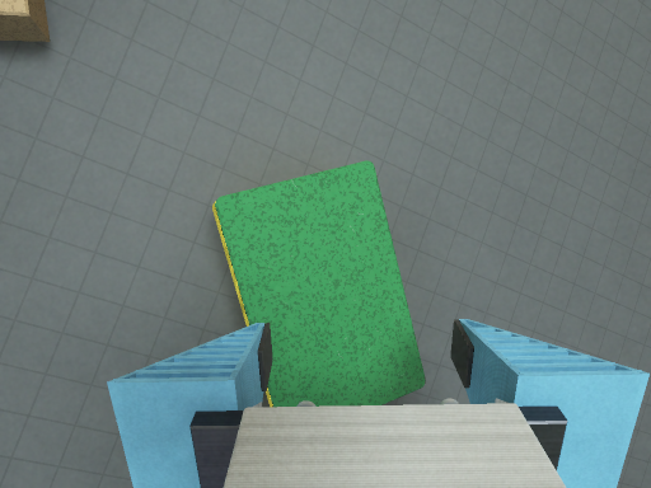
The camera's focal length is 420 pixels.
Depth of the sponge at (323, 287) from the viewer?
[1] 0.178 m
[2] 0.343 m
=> [1]
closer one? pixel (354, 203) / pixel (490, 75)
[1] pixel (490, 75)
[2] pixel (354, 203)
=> [2]
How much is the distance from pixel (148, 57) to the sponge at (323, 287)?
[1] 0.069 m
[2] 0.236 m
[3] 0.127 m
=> [3]
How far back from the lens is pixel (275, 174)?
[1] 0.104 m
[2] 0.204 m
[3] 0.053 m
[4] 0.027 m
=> [2]
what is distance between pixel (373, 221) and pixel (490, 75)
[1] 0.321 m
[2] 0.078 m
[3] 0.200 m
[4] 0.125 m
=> [4]
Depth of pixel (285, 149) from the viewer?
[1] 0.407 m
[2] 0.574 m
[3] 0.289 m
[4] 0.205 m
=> [4]
